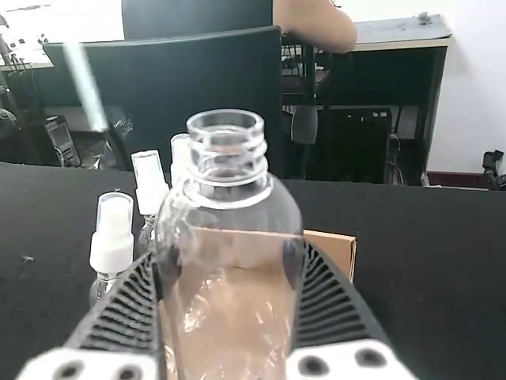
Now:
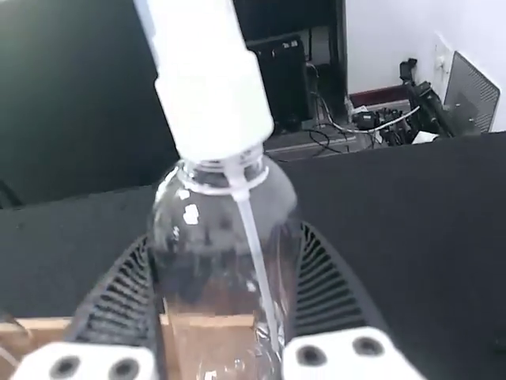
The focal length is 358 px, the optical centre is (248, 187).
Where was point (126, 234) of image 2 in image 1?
hidden
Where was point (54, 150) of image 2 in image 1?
[172, 129]
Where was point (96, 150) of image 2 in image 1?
hidden
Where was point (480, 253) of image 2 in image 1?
out of view
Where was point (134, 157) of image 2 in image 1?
hidden
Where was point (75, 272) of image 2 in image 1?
hidden
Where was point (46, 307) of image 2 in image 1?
hidden
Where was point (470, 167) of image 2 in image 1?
out of view
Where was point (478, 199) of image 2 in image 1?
out of view
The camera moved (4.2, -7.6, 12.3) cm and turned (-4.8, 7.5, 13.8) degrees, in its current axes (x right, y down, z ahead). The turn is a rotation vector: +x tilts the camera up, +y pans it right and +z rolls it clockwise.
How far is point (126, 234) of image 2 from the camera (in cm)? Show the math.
Same point in image 1: hidden, so can't triangulate
Estimated depth ~ 36.6 cm
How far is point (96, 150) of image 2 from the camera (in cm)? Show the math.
Same point in image 1: hidden, so can't triangulate
Estimated depth ~ 69.3 cm
